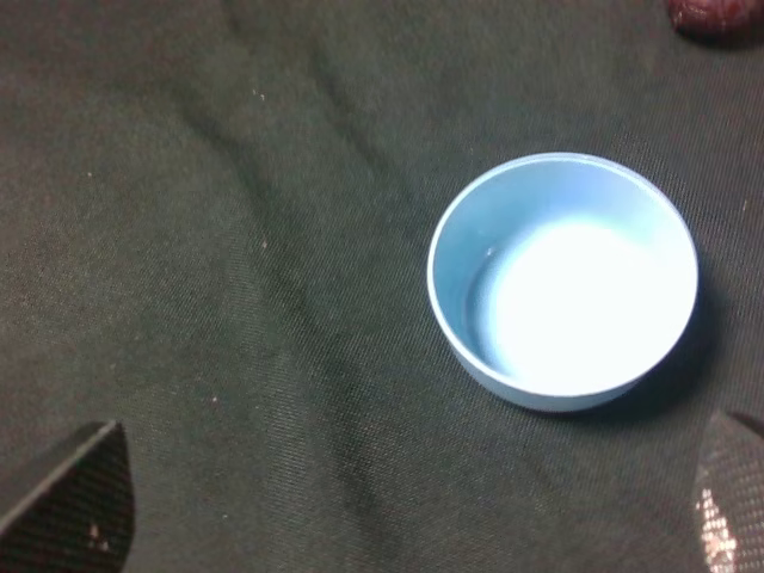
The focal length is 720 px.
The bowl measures 11 cm across.
